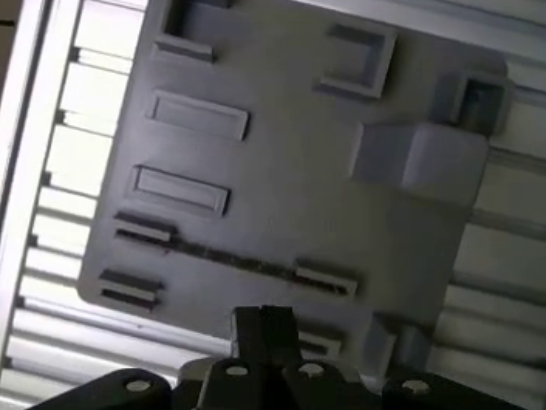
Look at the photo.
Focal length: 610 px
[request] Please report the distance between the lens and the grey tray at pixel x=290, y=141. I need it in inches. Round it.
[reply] 14
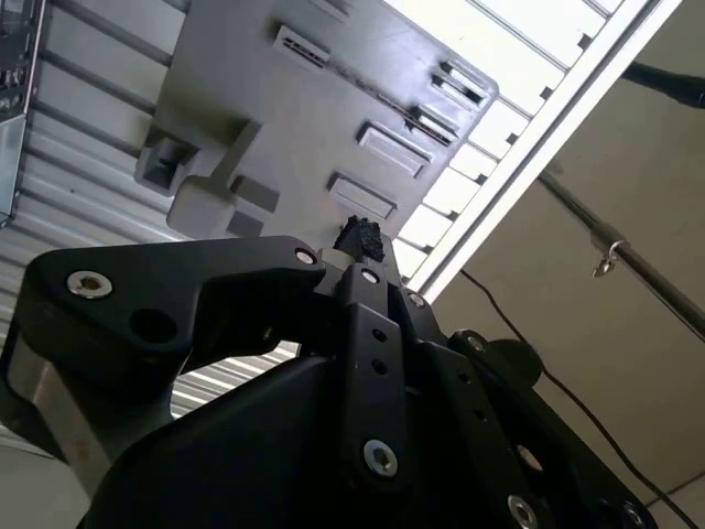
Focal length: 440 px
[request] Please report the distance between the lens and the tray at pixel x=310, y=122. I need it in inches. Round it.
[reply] 13
